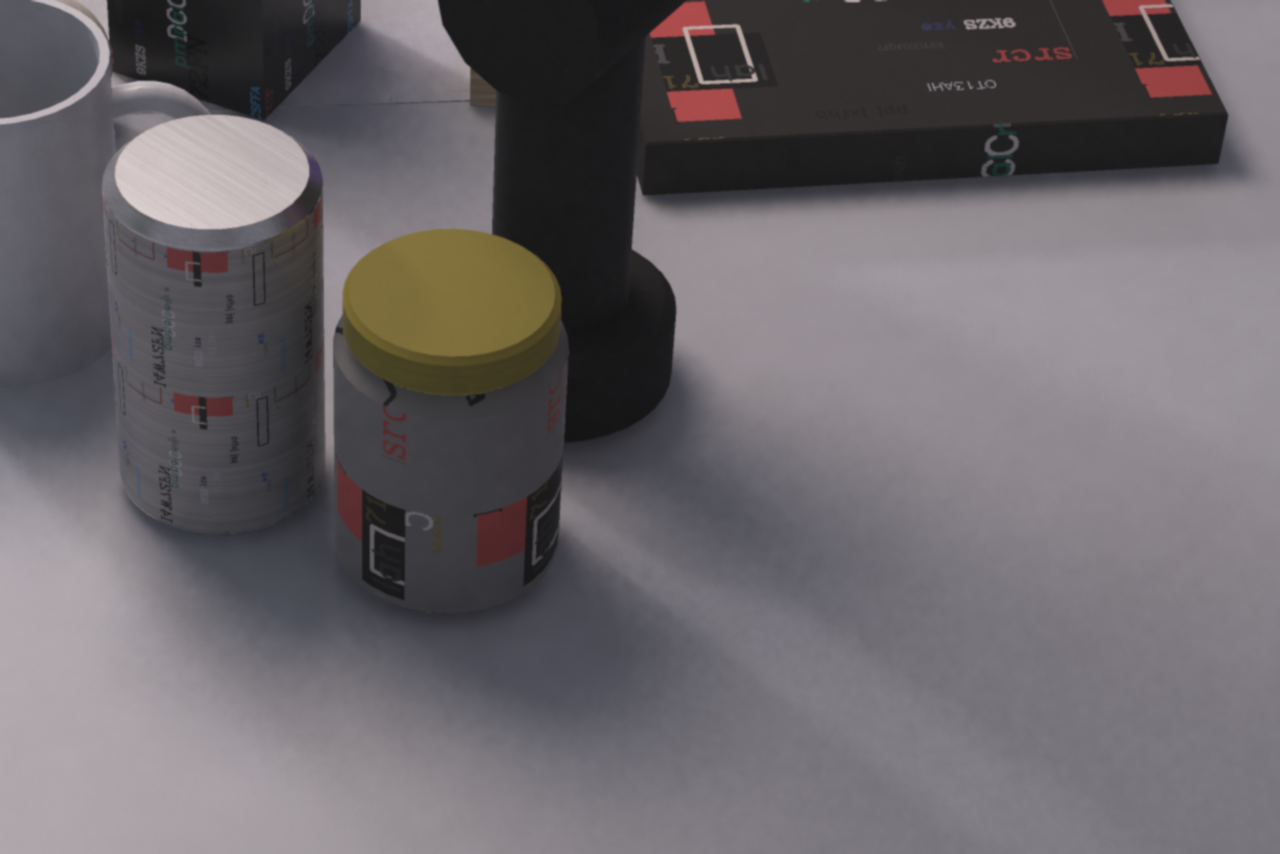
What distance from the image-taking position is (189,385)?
101.3 cm

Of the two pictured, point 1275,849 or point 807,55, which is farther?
point 807,55

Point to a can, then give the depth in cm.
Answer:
(217, 322), 99.6 cm

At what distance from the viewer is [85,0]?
128.2 cm

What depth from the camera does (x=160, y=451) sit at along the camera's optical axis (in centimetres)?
103.5

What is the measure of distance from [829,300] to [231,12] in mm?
241

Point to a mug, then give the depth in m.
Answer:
(59,185), 1.063 m

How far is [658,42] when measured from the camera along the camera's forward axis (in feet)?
4.07

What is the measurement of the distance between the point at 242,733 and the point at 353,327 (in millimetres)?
126

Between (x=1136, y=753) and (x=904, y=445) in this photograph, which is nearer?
(x=1136, y=753)

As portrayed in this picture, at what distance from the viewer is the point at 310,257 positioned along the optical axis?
1005 millimetres

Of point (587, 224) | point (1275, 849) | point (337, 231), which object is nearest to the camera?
point (1275, 849)

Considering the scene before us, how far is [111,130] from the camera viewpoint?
3.550 feet

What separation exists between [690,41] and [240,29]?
6.58 inches

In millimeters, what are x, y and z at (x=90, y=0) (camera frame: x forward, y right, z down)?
(1282, -212, -164)

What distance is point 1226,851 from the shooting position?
97.8 cm

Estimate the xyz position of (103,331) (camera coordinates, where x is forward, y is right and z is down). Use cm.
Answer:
(111.7, -18.0, -3.2)

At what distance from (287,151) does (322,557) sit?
13.2cm

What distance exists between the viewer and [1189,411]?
1.13 m
